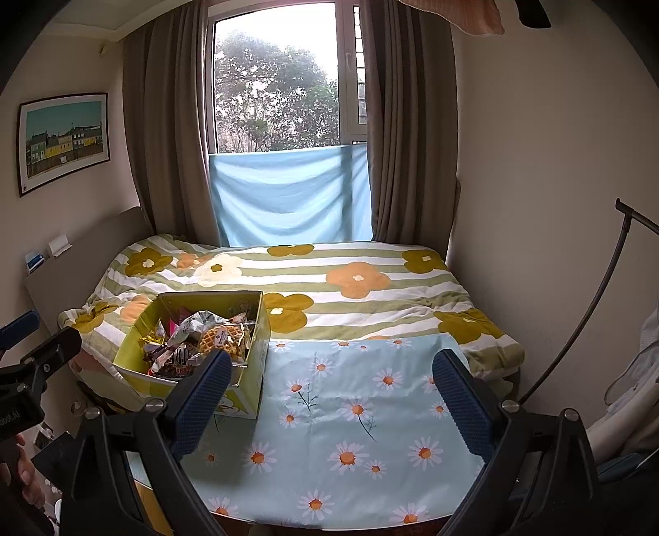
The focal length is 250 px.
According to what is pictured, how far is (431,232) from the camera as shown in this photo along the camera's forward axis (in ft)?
4.852

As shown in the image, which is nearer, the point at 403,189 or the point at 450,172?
the point at 450,172

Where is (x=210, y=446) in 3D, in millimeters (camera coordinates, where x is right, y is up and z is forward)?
(-211, -293, 345)

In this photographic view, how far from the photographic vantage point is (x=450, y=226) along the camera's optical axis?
4.609 feet

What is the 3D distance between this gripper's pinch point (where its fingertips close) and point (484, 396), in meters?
0.079

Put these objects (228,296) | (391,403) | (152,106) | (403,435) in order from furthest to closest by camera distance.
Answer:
(152,106) → (228,296) → (391,403) → (403,435)

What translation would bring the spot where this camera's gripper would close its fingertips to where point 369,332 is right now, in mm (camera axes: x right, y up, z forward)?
(136, -137, 719)

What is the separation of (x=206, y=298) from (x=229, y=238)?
1273 mm

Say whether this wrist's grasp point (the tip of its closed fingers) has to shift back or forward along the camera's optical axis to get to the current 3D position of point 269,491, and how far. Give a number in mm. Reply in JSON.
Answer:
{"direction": "forward", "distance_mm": 155}

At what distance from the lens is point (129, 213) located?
1286 millimetres

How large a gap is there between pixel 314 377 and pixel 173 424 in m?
0.448

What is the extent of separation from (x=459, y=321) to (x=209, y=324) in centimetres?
75.7

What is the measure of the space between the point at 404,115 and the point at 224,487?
63.48 inches

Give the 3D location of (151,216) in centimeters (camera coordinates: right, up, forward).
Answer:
(-126.9, 45.8, 144.4)

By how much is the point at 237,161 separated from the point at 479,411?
1733 mm

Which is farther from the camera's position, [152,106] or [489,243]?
[152,106]

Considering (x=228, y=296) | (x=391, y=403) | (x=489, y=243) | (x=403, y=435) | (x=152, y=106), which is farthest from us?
(x=152, y=106)

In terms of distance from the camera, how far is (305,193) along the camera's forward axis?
61.62 inches

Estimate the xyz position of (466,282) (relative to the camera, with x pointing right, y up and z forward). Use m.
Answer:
(0.749, -0.009, 1.254)

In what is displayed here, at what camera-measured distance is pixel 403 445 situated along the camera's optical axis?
34.9 centimetres

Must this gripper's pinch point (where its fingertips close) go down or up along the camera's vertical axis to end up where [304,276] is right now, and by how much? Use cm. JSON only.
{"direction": "up", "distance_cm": 5.9}

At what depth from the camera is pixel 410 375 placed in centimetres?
48.0

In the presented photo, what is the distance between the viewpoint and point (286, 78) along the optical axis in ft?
4.103

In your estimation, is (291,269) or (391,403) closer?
(391,403)

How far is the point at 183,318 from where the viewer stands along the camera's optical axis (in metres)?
0.532

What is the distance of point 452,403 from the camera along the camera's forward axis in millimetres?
94

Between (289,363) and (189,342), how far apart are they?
0.217 metres
